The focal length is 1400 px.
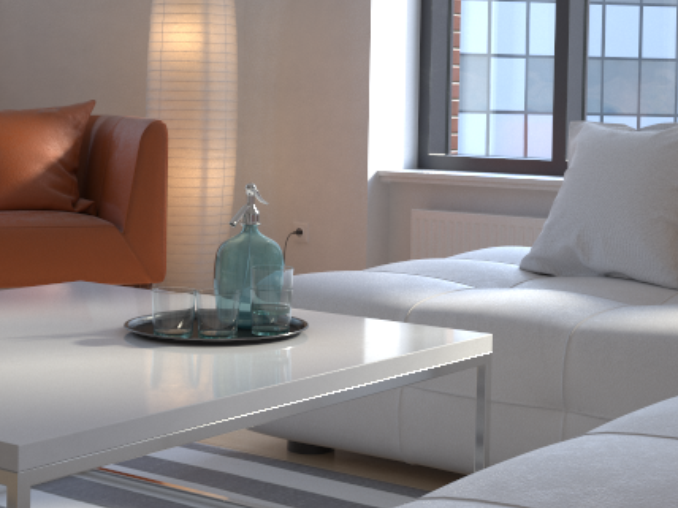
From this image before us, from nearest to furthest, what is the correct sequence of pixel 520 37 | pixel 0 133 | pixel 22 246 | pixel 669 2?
pixel 22 246, pixel 0 133, pixel 669 2, pixel 520 37

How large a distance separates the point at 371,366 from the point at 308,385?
16 centimetres

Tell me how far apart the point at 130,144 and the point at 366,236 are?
1.18m

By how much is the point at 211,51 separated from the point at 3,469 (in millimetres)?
3680

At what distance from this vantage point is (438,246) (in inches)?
210

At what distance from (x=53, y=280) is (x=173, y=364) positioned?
240cm

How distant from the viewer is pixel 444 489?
1.66 metres

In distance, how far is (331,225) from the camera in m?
5.57

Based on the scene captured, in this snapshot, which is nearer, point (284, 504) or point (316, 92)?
point (284, 504)

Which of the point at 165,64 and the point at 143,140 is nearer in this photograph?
the point at 143,140

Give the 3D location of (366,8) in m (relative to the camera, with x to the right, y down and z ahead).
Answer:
(0.11, -0.95, 5.39)

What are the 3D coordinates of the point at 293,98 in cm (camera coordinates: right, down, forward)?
(-18, -63, 565)

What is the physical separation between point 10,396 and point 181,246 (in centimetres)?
337

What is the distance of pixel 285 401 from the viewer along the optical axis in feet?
6.90

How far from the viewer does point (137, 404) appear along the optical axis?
1938mm

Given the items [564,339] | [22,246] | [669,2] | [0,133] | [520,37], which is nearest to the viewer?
[564,339]

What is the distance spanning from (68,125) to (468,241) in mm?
1515

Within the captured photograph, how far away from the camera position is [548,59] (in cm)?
545

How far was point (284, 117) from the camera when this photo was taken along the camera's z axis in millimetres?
5680

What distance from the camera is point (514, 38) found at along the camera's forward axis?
5.54 meters

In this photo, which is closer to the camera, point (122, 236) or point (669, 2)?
point (122, 236)

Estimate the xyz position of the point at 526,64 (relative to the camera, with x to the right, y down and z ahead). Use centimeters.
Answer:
(74, -75, 551)

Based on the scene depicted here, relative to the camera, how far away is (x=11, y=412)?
6.17 feet
